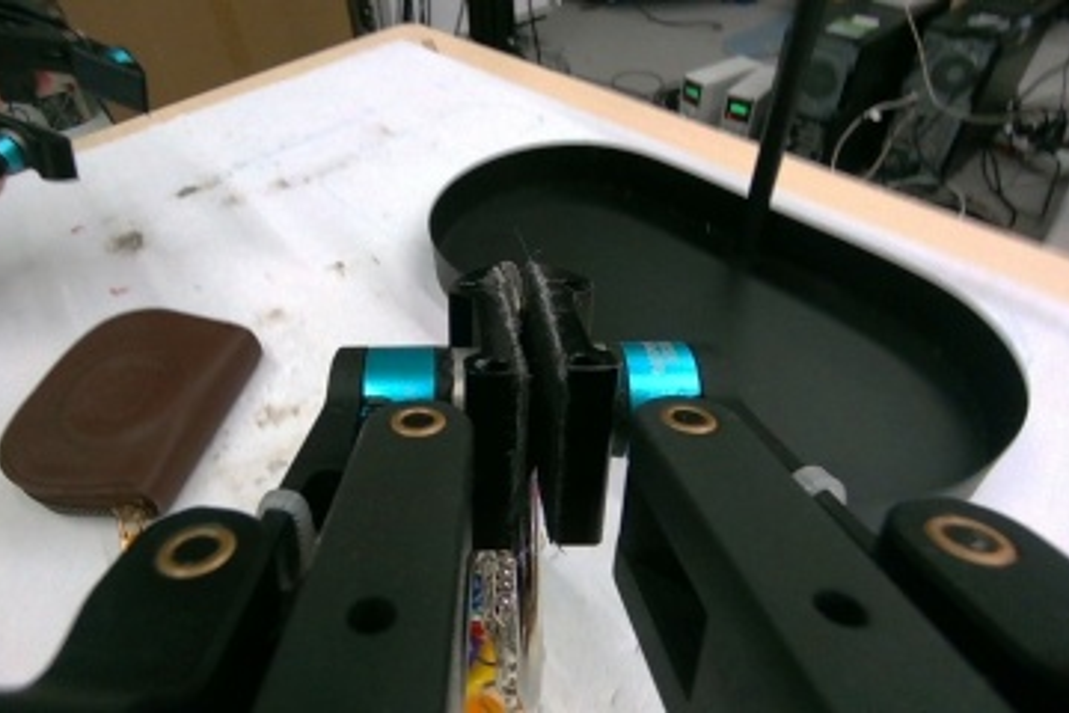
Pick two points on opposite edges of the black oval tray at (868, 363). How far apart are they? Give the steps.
Actual span ≈ 29.7 cm
Edges: (475, 167), (997, 457)
Span in the image = sqrt((997 - 475)^2 + (457 - 167)^2) = 597 px
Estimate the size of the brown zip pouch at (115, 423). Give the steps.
Actual span ≈ 10.6 cm
Edges: (58, 510), (188, 315)
Span in the image = sqrt((188 - 58)^2 + (510 - 315)^2) = 234 px
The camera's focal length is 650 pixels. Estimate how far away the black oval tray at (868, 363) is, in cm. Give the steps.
Distance from the camera = focal length * actual span / span in the image = 650 * 29.7 / 597 = 32.3 cm
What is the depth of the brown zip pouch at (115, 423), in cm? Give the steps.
Distance from the camera = focal length * actual span / span in the image = 650 * 10.6 / 234 = 29.4 cm
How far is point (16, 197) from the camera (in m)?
0.493
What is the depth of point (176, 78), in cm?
174.6
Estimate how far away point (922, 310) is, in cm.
29.6
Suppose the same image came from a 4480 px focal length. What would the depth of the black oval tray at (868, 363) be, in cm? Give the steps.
Distance from the camera = focal length * actual span / span in the image = 4480 * 29.7 / 597 = 222.9 cm
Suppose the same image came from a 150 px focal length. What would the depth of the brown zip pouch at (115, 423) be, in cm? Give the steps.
Distance from the camera = focal length * actual span / span in the image = 150 * 10.6 / 234 = 6.8 cm
